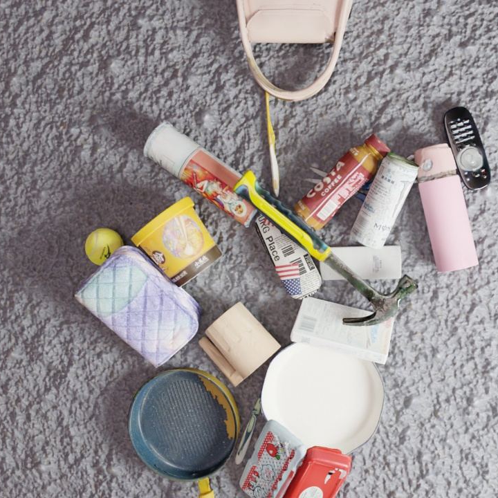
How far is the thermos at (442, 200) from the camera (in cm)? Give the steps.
Opposite edges: (431, 145), (459, 270)
Actual span across the line of sight: about 20.4 cm
Span in pixels = sqrt((459 - 431)^2 + (270 - 145)^2) = 128 px
Focal length: about 630 px
Depth = focal length * actual span / span in pixels = 630 * 20.4 / 128 = 100.4 cm
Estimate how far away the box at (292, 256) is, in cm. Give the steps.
Opposite edges: (260, 214), (303, 299)
Actual span across the line of sight: about 16.0 cm
Span in pixels = sqrt((303 - 260)^2 + (299 - 214)^2) = 95 px
Depth = focal length * actual span / span in pixels = 630 * 16.0 / 95 = 106.1 cm
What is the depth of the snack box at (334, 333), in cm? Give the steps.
Opposite edges: (296, 317), (390, 341)
Actual span across the line of sight: about 15.9 cm
Span in pixels = sqrt((390 - 296)^2 + (341 - 317)^2) = 97 px
Depth = focal length * actual span / span in pixels = 630 * 15.9 / 97 = 103.3 cm
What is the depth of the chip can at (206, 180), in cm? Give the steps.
Opposite edges: (148, 136), (256, 212)
Actual span across the line of sight: about 22.0 cm
Span in pixels = sqrt((256 - 148)^2 + (212 - 136)^2) = 132 px
Depth = focal length * actual span / span in pixels = 630 * 22.0 / 132 = 105.0 cm
